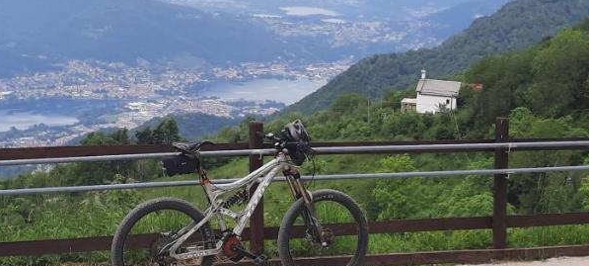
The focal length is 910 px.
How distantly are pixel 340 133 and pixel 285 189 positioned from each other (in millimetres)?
49398

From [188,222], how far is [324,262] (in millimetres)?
1106

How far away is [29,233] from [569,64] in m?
68.4

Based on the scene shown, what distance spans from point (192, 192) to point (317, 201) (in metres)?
2.17

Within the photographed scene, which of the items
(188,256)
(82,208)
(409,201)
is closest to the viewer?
(188,256)

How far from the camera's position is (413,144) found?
6.93 meters

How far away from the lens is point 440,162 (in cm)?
3417

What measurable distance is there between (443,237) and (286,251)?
206 centimetres

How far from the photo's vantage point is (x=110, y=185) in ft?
20.0

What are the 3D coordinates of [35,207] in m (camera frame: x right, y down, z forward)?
(-2.19, 0.63, 7.60)

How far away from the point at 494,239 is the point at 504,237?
0.08m

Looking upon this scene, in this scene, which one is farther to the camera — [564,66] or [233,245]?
[564,66]

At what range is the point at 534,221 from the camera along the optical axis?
7490 millimetres

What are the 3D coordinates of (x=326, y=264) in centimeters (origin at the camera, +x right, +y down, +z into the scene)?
(22, 94, 665)

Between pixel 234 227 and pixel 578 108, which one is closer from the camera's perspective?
pixel 234 227

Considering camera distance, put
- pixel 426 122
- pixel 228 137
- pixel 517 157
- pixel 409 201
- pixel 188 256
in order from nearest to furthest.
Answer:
pixel 188 256
pixel 409 201
pixel 228 137
pixel 517 157
pixel 426 122

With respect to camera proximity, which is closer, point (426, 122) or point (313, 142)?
point (313, 142)

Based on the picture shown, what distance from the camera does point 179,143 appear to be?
6.16 m

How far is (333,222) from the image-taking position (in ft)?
21.8

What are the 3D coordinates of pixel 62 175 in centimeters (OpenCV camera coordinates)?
(-232, 43, 904)

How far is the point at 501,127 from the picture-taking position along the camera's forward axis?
23.4ft

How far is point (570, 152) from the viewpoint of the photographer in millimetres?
37816

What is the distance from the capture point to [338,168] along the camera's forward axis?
33.0m
